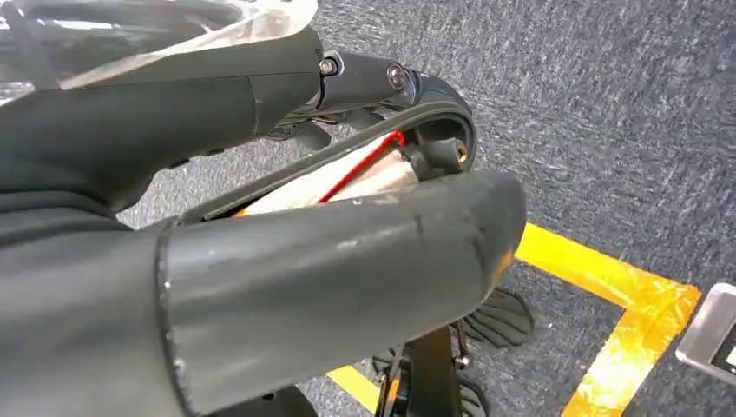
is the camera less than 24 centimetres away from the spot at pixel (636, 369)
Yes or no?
No.
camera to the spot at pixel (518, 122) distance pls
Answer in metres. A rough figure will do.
Around 0.51 metres.
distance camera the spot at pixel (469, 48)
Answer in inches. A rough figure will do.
Around 21 inches.
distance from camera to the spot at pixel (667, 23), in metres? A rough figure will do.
Around 0.43 metres.
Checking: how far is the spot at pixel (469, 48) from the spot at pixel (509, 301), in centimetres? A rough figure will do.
Around 37 centimetres.
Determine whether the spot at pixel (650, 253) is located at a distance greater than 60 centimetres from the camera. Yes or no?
No.
